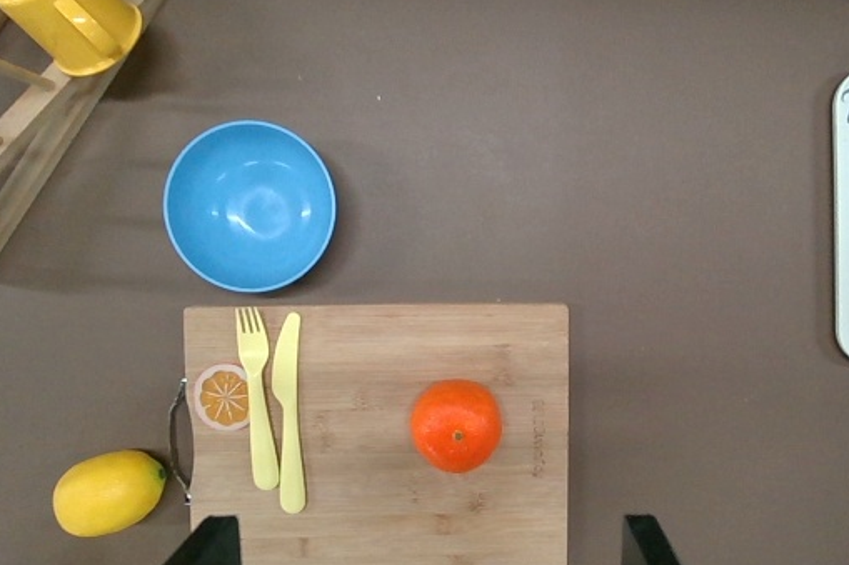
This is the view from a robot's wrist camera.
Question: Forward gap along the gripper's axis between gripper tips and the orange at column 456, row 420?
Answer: 33.6 centimeters

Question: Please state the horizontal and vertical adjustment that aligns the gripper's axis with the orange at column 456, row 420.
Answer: Left by 0.5 centimeters; down by 7.3 centimeters

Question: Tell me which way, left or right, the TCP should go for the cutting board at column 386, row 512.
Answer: Left

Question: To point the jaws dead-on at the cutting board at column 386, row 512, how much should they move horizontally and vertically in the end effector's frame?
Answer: Left by 6.8 centimeters; down by 17.2 centimeters

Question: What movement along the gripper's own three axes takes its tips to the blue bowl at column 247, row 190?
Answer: Left by 18.3 centimeters; up by 10.9 centimeters; forward by 39.6 centimeters

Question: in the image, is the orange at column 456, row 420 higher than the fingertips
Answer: Yes

